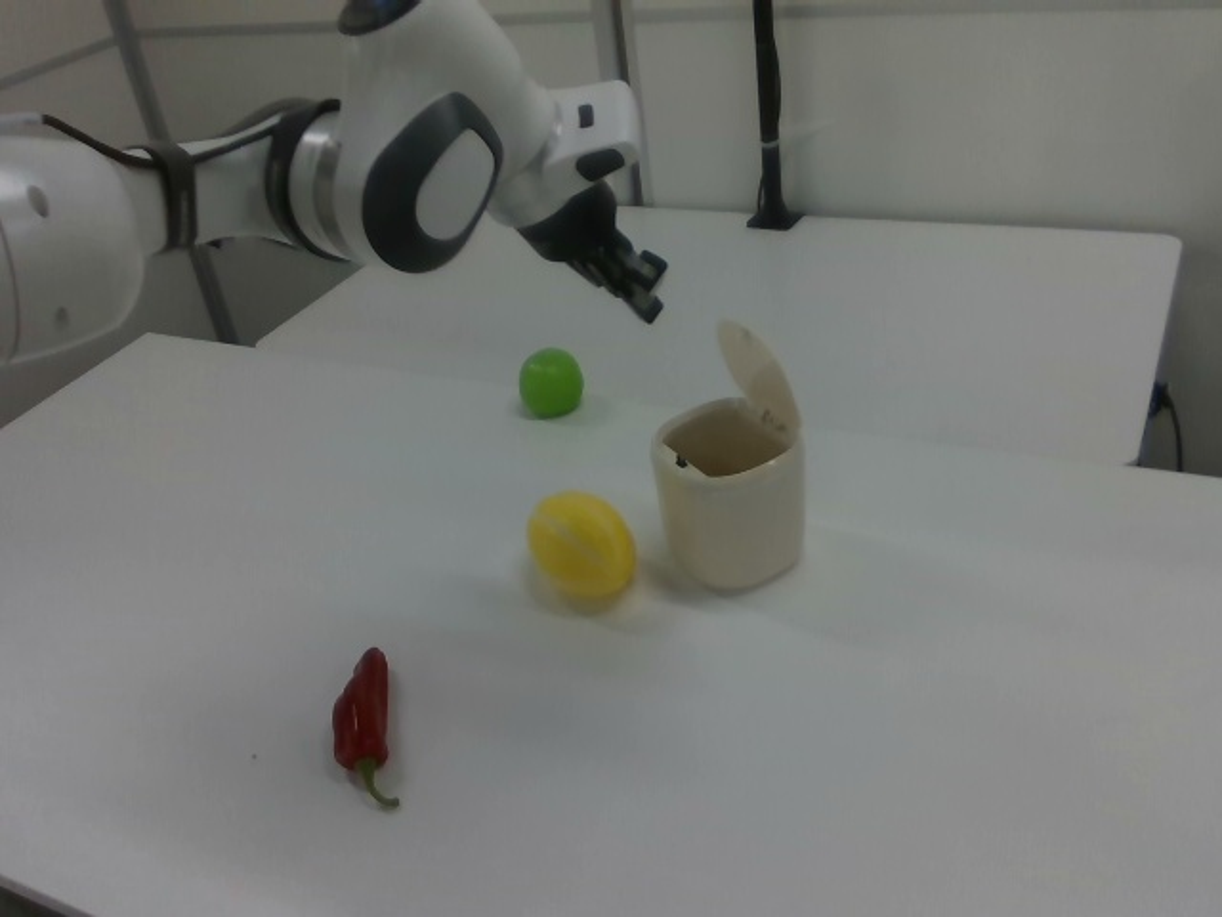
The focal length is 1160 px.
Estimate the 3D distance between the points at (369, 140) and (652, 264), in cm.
25.5
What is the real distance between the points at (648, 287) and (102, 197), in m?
0.41
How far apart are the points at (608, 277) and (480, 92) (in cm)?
21.4
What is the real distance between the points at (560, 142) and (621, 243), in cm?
11.1
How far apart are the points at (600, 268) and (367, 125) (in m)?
0.25
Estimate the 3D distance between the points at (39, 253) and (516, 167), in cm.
33.1
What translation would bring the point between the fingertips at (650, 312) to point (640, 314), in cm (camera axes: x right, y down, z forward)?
-0.8, 0.4, -1.7
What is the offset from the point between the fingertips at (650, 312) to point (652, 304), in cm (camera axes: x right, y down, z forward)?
0.1, -0.3, -2.2
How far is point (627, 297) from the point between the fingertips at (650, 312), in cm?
5.2
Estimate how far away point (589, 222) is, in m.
0.84
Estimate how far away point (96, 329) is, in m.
0.58
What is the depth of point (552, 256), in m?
0.86
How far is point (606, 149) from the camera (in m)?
0.78
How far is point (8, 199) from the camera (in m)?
0.53
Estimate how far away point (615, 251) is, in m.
0.87
